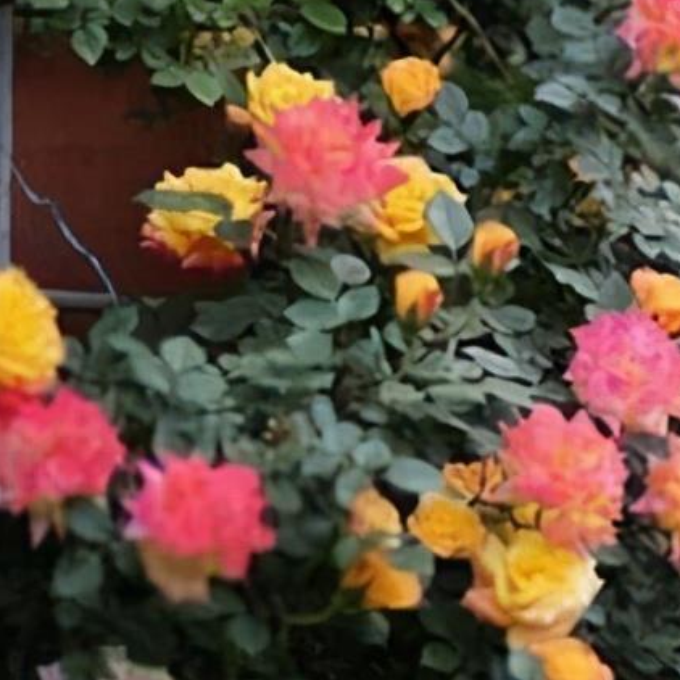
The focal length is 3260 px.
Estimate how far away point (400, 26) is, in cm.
175.0
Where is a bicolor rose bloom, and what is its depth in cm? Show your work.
Location: (326, 161)
Endpoints: (257, 132), (390, 189)
Apparent span = √((390 − 257)² + (189 − 132)²) = 145 px
Physical span ≈ 6.7 cm
Distance = focal length × physical span ÷ apparent span = 3260 × 6.7 ÷ 145 = 150.6 cm
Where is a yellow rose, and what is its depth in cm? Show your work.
Location: (530, 585)
Endpoints: (472, 576), (597, 595)
Apparent span = √((597 − 472)² + (595 − 576)²) = 126 px
Physical span ≈ 5.6 cm
Distance = focal length × physical span ÷ apparent span = 3260 × 5.6 ÷ 126 = 144.9 cm
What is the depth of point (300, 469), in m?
1.42
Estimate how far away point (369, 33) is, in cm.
172.2
